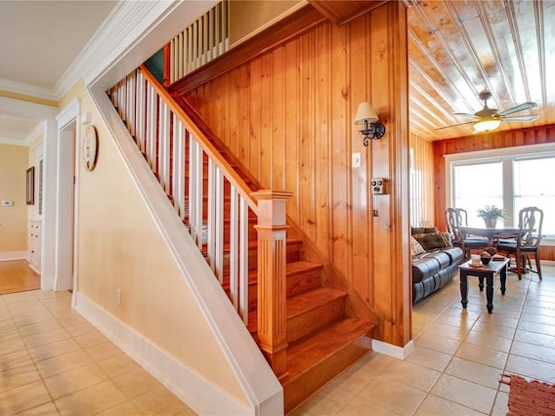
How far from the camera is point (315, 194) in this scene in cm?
274

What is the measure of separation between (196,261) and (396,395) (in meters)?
1.41

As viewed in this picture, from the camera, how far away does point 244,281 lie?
1.73 m

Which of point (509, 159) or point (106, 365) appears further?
point (509, 159)

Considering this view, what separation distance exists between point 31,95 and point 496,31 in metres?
5.33

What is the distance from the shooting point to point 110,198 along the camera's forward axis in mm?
2662

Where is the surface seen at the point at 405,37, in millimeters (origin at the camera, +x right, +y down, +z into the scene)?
(933, -1249, 2255)

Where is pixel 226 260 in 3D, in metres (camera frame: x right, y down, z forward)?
(-0.38, 0.39, 2.24)

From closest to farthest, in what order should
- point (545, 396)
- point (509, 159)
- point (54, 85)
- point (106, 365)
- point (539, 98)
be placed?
point (545, 396), point (106, 365), point (54, 85), point (539, 98), point (509, 159)

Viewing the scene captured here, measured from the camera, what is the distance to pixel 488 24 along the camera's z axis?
284 centimetres

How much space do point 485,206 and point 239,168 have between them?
19.5 feet

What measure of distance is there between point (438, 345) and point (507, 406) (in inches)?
29.8

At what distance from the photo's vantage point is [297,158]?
2868mm

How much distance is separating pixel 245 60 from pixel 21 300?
388 centimetres

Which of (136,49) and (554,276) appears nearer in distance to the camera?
(136,49)

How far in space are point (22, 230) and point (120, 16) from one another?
638cm

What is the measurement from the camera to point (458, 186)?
7304 mm

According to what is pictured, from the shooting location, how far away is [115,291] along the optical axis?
8.41ft

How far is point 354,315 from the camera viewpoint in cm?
243

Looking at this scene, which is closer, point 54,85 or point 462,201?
point 54,85

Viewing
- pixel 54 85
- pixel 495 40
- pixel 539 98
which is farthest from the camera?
pixel 539 98

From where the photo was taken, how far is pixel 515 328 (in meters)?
2.80

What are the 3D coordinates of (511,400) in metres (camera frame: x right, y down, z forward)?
(1.30, 1.08, 1.73)
